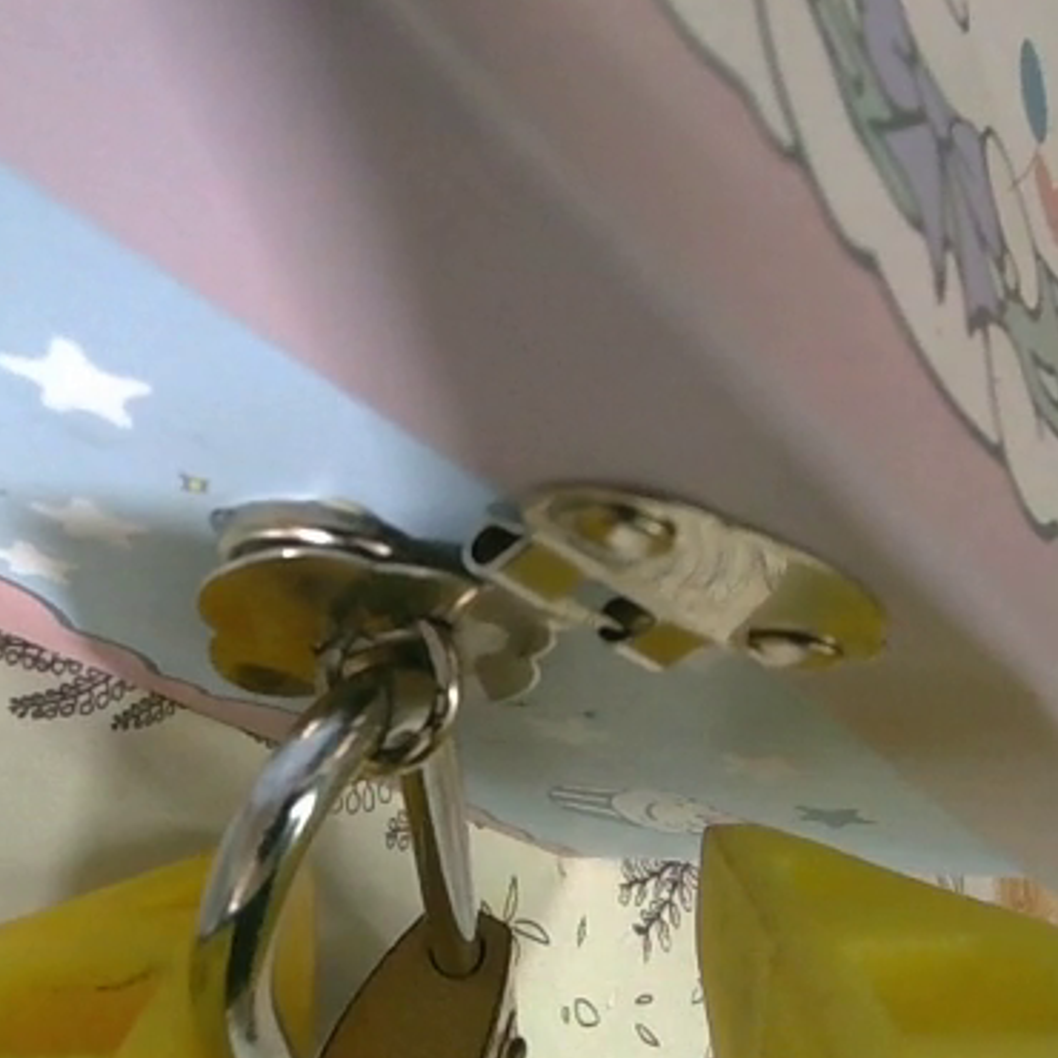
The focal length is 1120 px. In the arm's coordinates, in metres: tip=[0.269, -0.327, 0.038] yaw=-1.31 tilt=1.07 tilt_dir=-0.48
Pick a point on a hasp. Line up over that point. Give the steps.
Hasp: pixel (533, 596)
Where the gripper would land: (471, 884)
Offset right in the picture ≈ -0.024 m (measured in the arm's xy plane; from this camera angle, the point appears right of the landing spot)
Offset up in the picture ≈ 0.020 m
Picture right, in the arm's axes = (cos(yaw), sin(yaw)) = (cos(-1.31), sin(-1.31)) = (0.258, -0.966)
Picture up, in the arm's axes = (-sin(yaw), cos(yaw)) = (0.966, 0.258)
Move = offset right * picture right + offset up * picture up = -0.024 * (0.258, -0.966) + 0.020 * (0.966, 0.258) = (0.013, 0.028) m
New position = tip + move = (0.269, -0.327) + (0.013, 0.028) = (0.282, -0.299) m
Length of the move = sqrt(0.013^2 + 0.028^2) = 0.031 m
Lined up already (within 0.02 m)? 0.031 >= 0.02, so no
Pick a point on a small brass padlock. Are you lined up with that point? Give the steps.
Small brass padlock: pixel (413, 1050)
Where the gripper would land: (471, 884)
Offset right in the picture ≈ -0.002 m
Offset up in the picture ≈ -0.014 m
Picture right, in the arm's axes = (cos(yaw), sin(yaw)) = (cos(-1.31), sin(-1.31)) = (0.258, -0.966)
Picture up, in the arm's axes = (-sin(yaw), cos(yaw)) = (0.966, 0.258)
Move = offset right * picture right + offset up * picture up = -0.002 * (0.258, -0.966) + (-0.014) * (0.966, 0.258) = (-0.014, -0.002) m
New position = tip + move = (0.269, -0.327) + (-0.014, -0.002) = (0.255, -0.329) m
Length of the move = sqrt((-0.014)^2 + (-0.002)^2) = 0.014 m
Lined up (within 0.02 m)? 0.014 < 0.02, so yes
